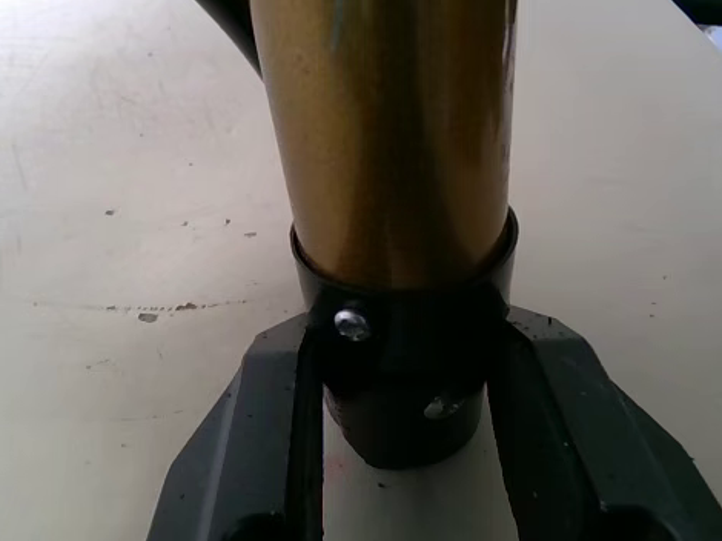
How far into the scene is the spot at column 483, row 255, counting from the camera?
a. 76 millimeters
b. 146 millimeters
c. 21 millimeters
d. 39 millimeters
a
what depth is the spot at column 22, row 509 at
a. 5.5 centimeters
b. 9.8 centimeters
b
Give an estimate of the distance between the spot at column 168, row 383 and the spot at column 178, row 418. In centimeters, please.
0.8 centimeters
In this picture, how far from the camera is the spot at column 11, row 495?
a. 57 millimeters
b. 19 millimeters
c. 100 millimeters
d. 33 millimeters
c
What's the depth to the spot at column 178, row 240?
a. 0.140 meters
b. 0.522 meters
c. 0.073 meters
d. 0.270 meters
a
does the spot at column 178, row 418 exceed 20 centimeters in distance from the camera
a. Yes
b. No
b
